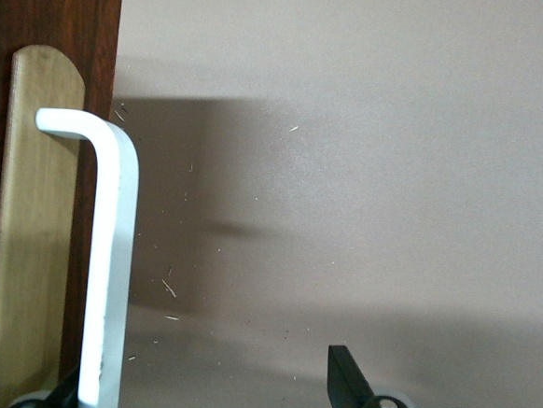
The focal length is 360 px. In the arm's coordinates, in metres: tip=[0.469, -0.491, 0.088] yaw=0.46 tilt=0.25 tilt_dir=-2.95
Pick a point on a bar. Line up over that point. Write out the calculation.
Bar: at (112, 274)
Where the gripper would land: (265, 303)
Error right in the picture ≈ -0.013 m
Error up in the picture ≈ 0.049 m
Picture right, in the arm's axes = (cos(yaw), sin(yaw)) = (cos(0.46), sin(0.46)) = (0.896, 0.444)
Picture up, in the arm's axes = (-sin(yaw), cos(yaw)) = (-0.444, 0.896)
Move = error right * picture right + error up * picture up = -0.013 * (0.896, 0.444) + 0.049 * (-0.444, 0.896) = (-0.033, 0.038) m
Target = tip + move = (0.469, -0.491) + (-0.033, 0.038) = (0.436, -0.453) m
Length of the move = sqrt((-0.033)^2 + 0.038^2) = 0.050 m
Already lined up (within 0.02 m)? 0.050 >= 0.02, so no
